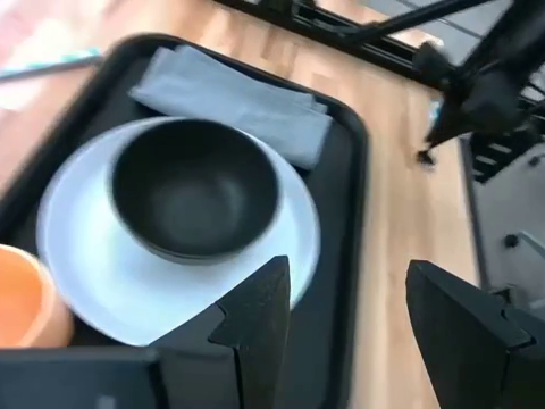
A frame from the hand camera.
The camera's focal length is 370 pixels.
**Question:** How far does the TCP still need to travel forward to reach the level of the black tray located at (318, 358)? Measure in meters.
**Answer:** ~0.204m

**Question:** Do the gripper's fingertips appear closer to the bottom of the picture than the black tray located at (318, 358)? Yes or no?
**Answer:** no

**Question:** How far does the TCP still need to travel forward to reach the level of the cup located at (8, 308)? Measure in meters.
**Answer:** ~0.152m

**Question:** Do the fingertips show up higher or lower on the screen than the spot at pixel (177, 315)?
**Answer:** higher

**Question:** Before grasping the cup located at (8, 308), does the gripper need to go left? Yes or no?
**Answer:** yes

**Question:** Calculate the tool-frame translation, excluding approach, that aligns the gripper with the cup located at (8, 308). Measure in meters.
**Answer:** left: 0.259m and down: 0.121m

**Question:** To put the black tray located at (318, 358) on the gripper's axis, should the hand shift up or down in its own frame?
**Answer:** down

